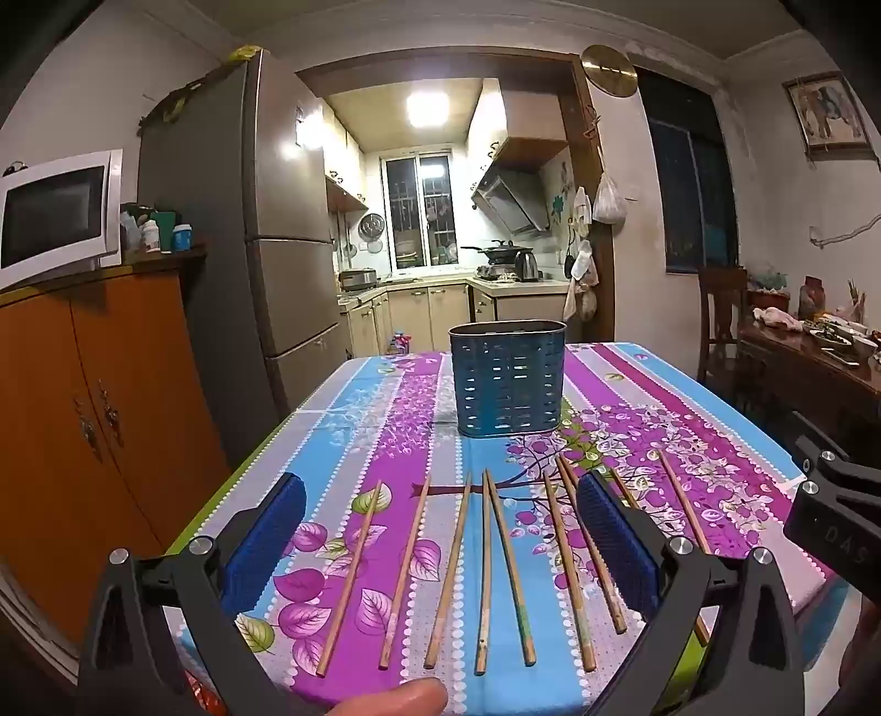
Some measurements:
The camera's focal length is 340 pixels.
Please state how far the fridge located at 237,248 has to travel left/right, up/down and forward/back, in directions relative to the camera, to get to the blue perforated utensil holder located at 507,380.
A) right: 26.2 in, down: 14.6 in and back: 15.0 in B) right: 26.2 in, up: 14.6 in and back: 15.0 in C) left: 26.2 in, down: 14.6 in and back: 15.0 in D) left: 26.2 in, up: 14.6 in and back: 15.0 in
A)
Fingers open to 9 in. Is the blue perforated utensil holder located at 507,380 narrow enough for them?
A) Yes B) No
A)
